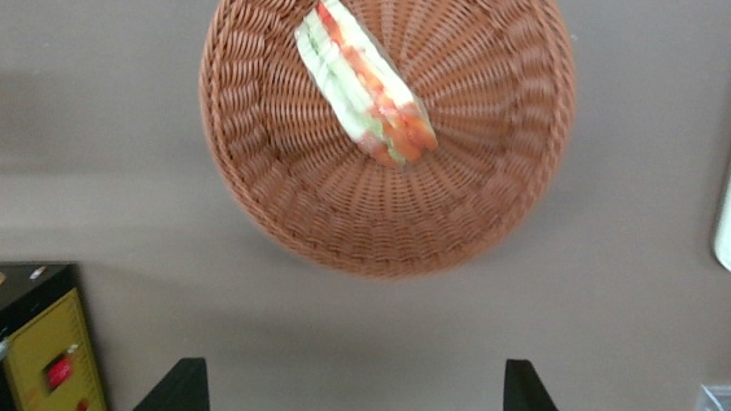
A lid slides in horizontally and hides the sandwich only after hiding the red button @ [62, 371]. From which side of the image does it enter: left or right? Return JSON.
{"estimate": "left"}

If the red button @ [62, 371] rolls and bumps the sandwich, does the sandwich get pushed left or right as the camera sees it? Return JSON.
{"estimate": "right"}

